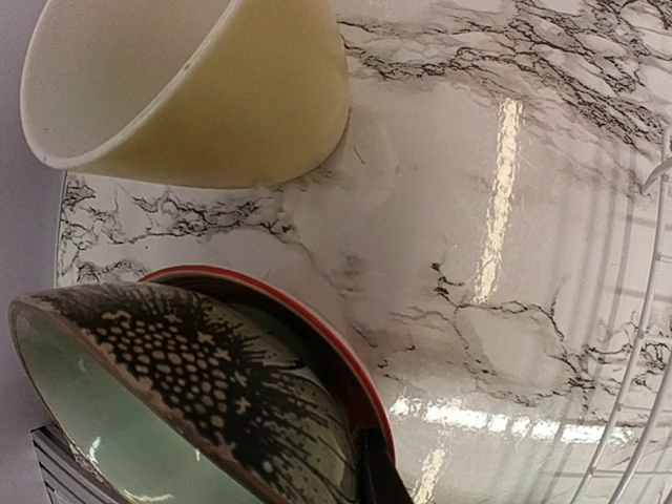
**What's the z-distance of pixel <504, 433> from the camera, in m? A rough figure will do. Return JSON.**
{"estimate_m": 0.13}

**So how far away from us is pixel <507, 294> in this picture, in m? A rough figure will do. Return JSON.**
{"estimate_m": 0.13}

**how far away is pixel <446, 28> from the camera in this shot
Measure in m. A rough figure will do. Return JSON.**
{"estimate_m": 0.13}

**What depth would a depth sensor at the camera report for pixel <595, 297>, in m? A rough figure will do. Return JSON.**
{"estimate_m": 0.12}

**Please report the distance between the lens and pixel <401, 403>. Measure in m. A rough figure will do. Return JSON.**
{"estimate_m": 0.14}

